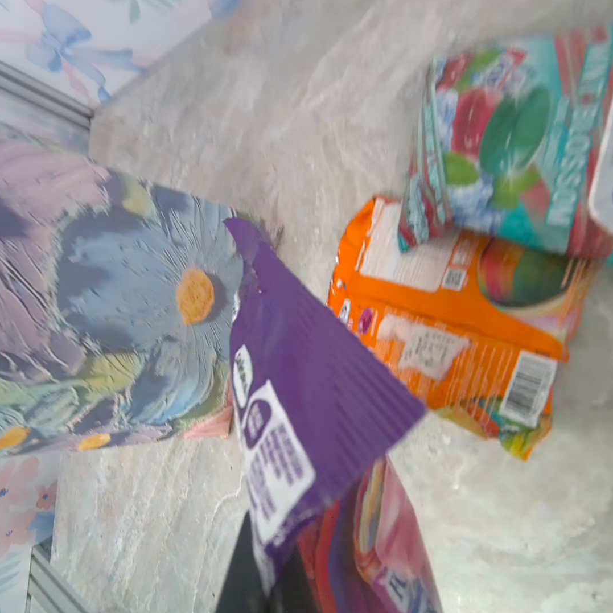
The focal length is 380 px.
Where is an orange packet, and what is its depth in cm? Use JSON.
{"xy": [465, 311], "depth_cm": 22.6}
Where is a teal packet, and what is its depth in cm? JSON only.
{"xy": [572, 131], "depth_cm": 19.9}
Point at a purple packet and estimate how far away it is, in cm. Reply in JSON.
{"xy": [295, 404], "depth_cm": 8.3}
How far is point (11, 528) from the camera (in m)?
0.637
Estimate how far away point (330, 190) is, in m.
0.334
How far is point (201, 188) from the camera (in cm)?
45.2
